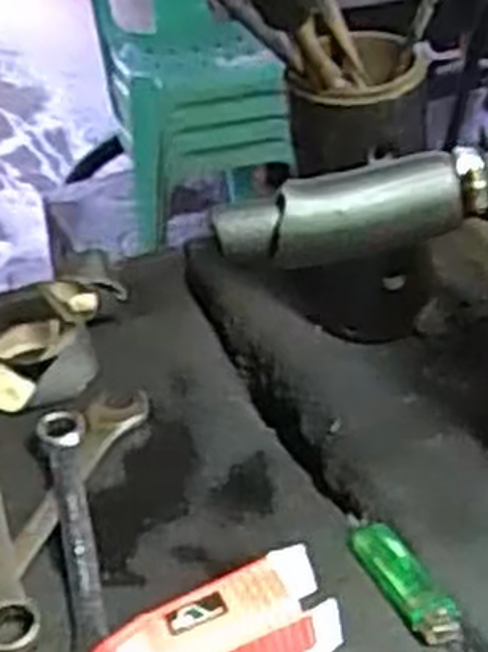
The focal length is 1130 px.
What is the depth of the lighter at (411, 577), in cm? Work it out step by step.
Opposite edges: (361, 521), (452, 643)
Real size: about 7.5 cm
Size in the image = sqrt((452 - 361)^2 + (643 - 521)^2) = 152 px
Distance from the camera = focal length * real size / size in the image = 1130 * 7.5 / 152 = 55.8 cm
